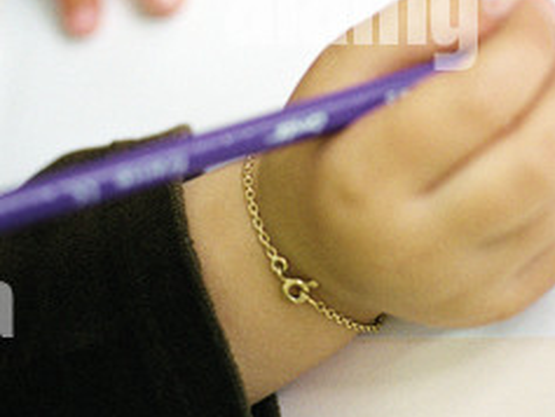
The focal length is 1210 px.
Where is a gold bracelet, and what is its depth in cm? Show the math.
Position in the image: (282, 265)
Opposite edges: (242, 169), (354, 333)
Span in pixels = sqrt((354 - 242)**2 + (333 - 169)**2) = 199 px
Real span ~ 4.2 cm
Depth = focal length * real span / span in pixels = 1210 * 4.2 / 199 = 25.5 cm
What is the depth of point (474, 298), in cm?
24.1
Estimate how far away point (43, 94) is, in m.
0.305
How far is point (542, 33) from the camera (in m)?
0.229
